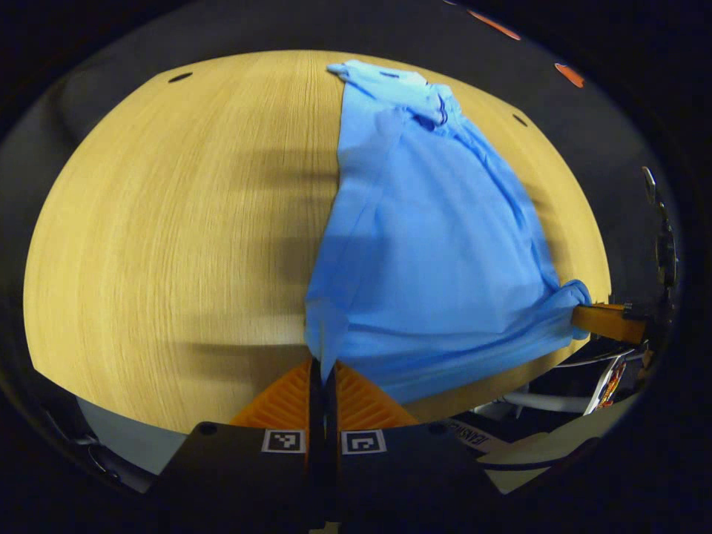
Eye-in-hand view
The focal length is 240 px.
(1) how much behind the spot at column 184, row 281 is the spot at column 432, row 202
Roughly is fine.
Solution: 0.06 m
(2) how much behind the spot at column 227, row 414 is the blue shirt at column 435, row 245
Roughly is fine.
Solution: 0.07 m
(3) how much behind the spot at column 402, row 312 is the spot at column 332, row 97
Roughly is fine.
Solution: 0.06 m
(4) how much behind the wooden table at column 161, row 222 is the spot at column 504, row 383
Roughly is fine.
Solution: 0.04 m
